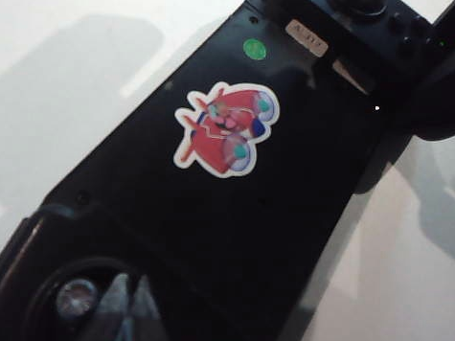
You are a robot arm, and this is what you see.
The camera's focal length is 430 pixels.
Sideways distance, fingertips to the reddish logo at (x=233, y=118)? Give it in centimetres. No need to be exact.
3 cm to the right
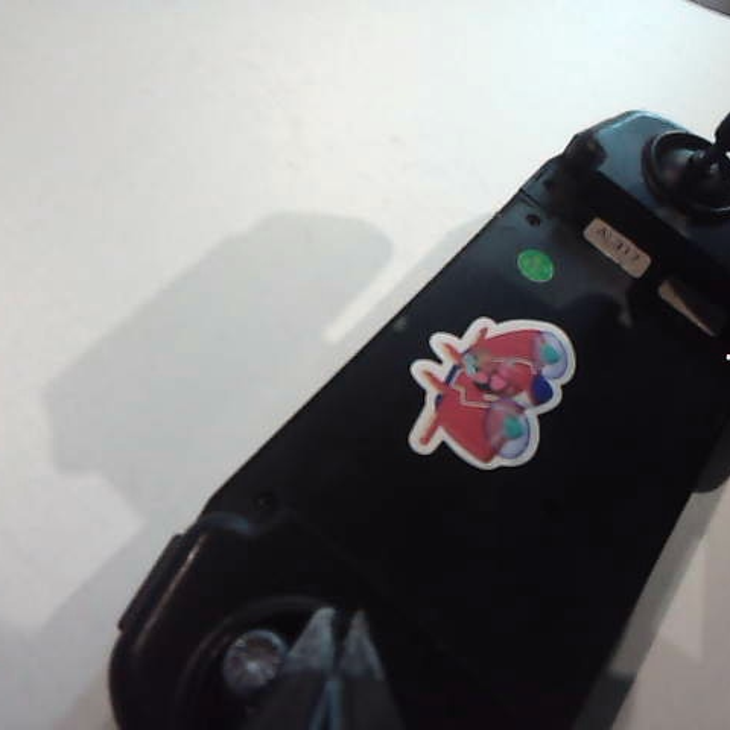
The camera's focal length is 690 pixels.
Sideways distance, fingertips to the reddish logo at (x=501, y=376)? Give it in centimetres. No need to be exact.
3 cm to the right
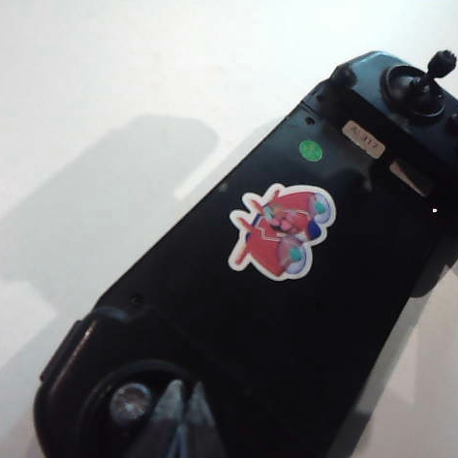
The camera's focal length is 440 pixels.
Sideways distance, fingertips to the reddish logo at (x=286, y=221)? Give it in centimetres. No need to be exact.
3 cm to the right
